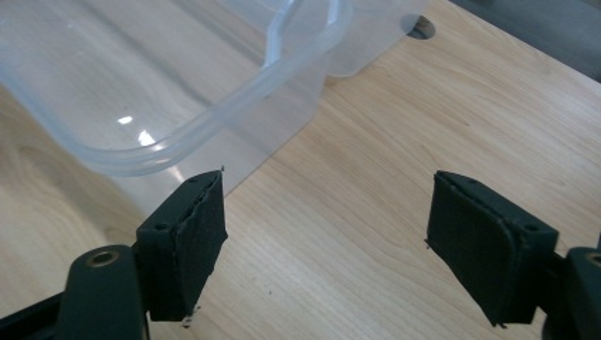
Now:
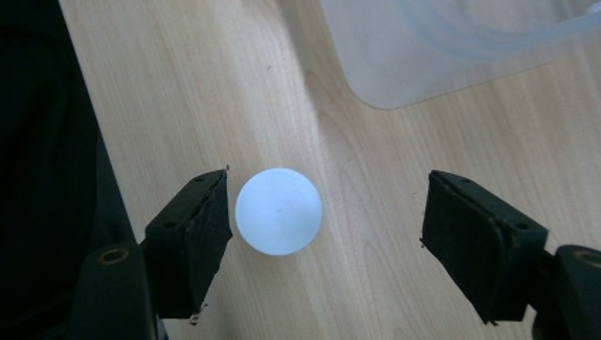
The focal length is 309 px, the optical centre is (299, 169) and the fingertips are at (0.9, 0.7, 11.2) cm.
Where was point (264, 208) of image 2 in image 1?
out of view
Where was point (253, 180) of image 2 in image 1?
out of view
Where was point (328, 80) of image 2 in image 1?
[130, 226]
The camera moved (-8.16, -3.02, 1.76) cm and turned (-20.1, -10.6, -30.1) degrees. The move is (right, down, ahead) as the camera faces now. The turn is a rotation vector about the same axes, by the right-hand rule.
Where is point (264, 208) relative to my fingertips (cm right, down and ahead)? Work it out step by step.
In image 1: out of view, so can't triangulate
Estimated depth ≈ 14.1 cm
Right of the camera = (x - centre x) × depth / focal length = (264 - 299) × 14.1 / 309 = -1.6 cm
Down from the camera = (y - centre y) × depth / focal length = (208 - 169) × 14.1 / 309 = 1.8 cm
Offset = (right, down, depth) - fingertips = (-1.6, 1.8, 14.1) - (0.9, 0.7, 11.2) = (-2.5, 1.1, 2.9) cm
Between the fingers? no
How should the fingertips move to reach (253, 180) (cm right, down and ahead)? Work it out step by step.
In image 1: out of view, so can't triangulate
Estimated depth ≈ 14.3 cm
Right of the camera = (x - centre x) × depth / focal length = (253 - 299) × 14.3 / 309 = -2.1 cm
Down from the camera = (y - centre y) × depth / focal length = (180 - 169) × 14.3 / 309 = 0.5 cm
Offset = (right, down, depth) - fingertips = (-2.1, 0.5, 14.3) - (0.9, 0.7, 11.2) = (-3.0, -0.2, 3.1) cm
Between the fingers? no
